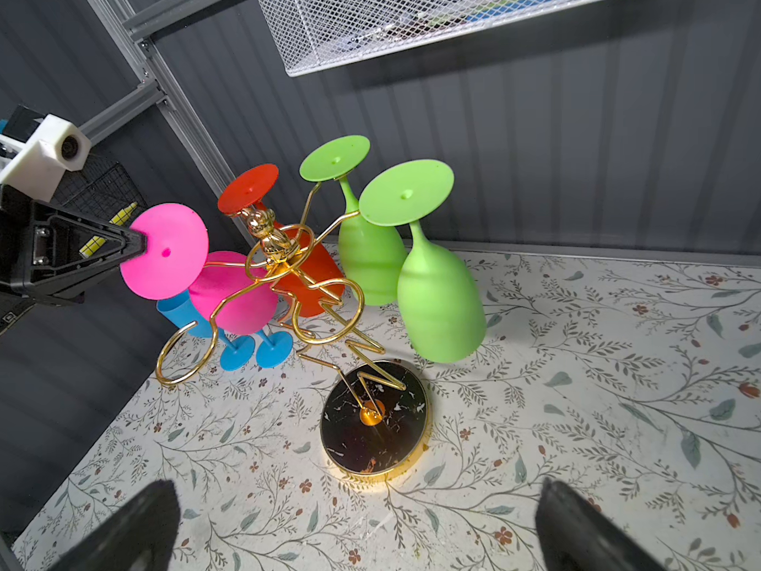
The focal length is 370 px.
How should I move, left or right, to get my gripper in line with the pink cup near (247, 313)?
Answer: left
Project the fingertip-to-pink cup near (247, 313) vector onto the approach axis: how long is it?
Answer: 291 mm
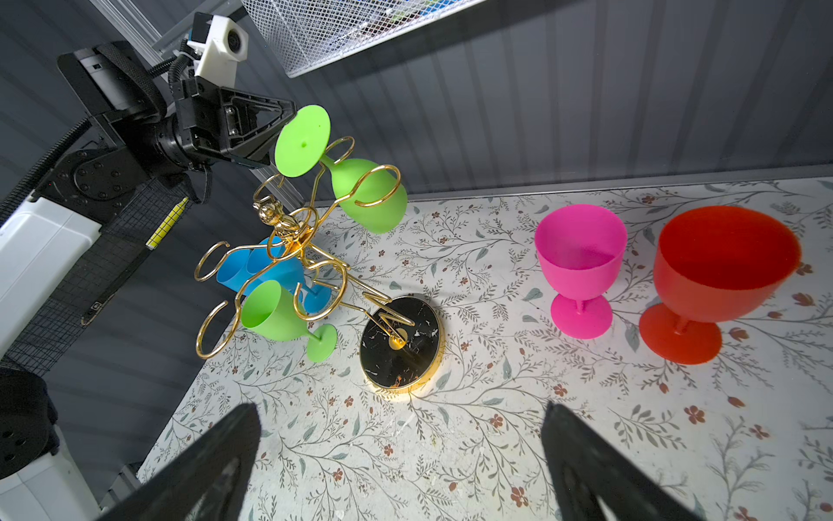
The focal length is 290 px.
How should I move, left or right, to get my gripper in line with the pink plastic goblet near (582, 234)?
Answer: right
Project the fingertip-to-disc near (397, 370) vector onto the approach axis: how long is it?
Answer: 279 mm
